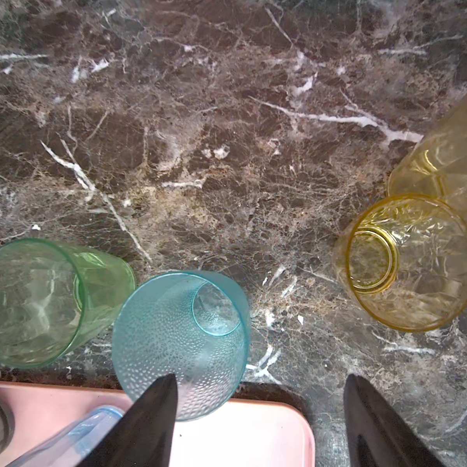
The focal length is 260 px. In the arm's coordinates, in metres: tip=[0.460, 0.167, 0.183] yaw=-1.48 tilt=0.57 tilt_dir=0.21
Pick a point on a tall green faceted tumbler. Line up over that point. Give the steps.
Tall green faceted tumbler: pixel (21, 310)
Going straight down, the gripper lands at: (268, 312)
Offset right in the picture ≈ -0.192 m
Offset up in the picture ≈ 0.010 m
Picture right, in the arm's axes = (cos(yaw), sin(yaw)) = (cos(-1.48), sin(-1.48)) = (0.091, -0.996)
Picture up, in the arm's axes = (-sin(yaw), cos(yaw)) = (0.996, 0.091)
Move = offset right · picture right + offset up · picture up = -0.192 · (0.091, -0.996) + 0.010 · (0.996, 0.091) = (-0.008, 0.192) m
Target = tip + move = (0.460, 0.167) + (-0.008, 0.192) = (0.452, 0.359) m
Length of the move = √((-0.008)² + 0.192²) = 0.192 m
Lined up already (within 0.02 m)? 0.192 ≥ 0.02, so no
